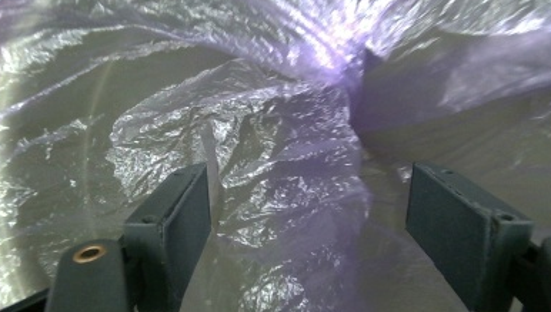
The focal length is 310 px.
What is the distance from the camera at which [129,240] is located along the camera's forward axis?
0.221 feet

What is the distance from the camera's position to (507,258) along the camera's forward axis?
0.066 m

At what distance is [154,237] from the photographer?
0.067m

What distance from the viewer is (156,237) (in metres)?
0.067

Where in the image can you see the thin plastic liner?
[264, 146]

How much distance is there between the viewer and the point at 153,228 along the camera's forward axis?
2.62 inches

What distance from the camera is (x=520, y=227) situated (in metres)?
0.064
